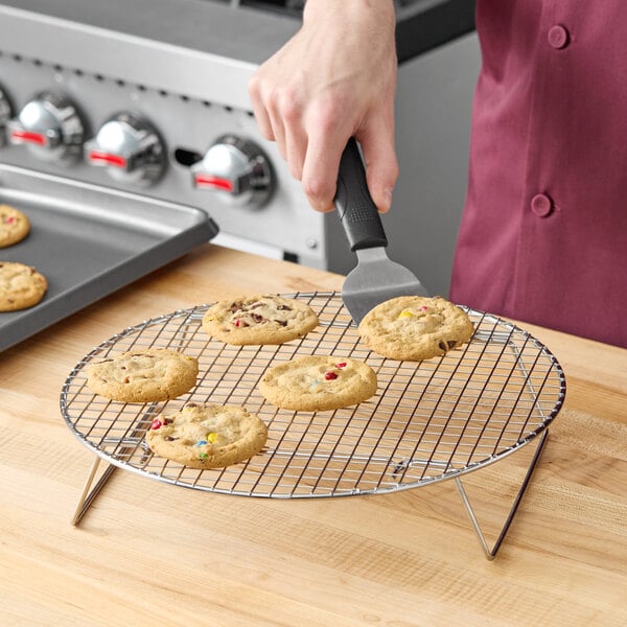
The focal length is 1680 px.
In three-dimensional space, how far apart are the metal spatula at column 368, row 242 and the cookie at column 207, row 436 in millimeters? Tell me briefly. Approximately 180 mm.
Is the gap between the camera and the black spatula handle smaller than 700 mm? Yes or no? No
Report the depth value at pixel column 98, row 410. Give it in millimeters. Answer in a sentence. I'd estimate 1093 mm.
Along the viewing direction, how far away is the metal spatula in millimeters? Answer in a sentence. It's 1117 mm away.
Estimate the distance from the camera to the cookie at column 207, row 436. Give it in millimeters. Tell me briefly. Roughly 1033 mm from the viewpoint.
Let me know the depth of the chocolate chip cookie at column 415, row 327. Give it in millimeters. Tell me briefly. Close to 1127 mm.
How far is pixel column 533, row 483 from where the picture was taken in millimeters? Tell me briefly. Maybe 1073 mm.
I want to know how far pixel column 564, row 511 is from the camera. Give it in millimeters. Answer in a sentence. That's 1045 mm.
